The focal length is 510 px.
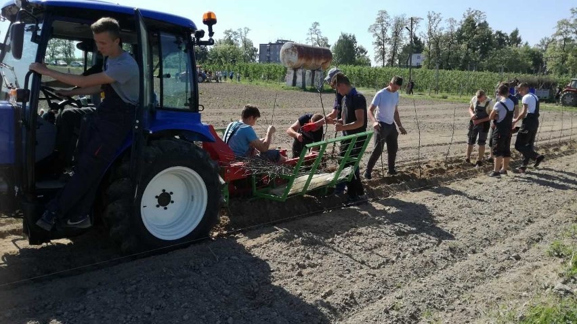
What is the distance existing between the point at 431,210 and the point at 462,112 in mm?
19389

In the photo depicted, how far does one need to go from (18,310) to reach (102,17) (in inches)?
92.2

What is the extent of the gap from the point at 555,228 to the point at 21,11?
6.15 metres

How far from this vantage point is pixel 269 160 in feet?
20.7

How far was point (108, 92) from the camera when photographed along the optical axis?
163 inches

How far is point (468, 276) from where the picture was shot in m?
4.70

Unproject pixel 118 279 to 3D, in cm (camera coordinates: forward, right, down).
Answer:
(411, -137, 95)

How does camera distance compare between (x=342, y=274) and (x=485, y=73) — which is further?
(x=485, y=73)

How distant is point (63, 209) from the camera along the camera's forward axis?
4.04m

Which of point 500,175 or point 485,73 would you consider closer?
point 500,175

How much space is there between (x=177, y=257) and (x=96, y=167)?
1.09 m

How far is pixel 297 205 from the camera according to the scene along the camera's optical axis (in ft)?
21.5

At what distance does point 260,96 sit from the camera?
90.8 feet

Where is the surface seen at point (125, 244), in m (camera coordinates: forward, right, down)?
(4.39, -1.41, 0.71)

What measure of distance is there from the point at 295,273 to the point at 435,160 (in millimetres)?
6759

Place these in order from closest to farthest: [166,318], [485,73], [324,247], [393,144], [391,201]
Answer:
[166,318] → [324,247] → [391,201] → [393,144] → [485,73]

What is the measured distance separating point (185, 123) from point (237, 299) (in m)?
1.81

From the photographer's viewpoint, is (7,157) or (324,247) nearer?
(7,157)

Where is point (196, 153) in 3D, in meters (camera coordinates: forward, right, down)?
(4.80, -0.87, -0.08)

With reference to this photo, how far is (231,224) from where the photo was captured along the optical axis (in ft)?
18.8

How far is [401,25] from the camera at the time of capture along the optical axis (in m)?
59.8

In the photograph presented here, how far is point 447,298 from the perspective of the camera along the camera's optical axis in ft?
13.9

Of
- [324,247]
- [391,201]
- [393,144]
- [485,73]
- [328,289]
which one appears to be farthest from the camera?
[485,73]
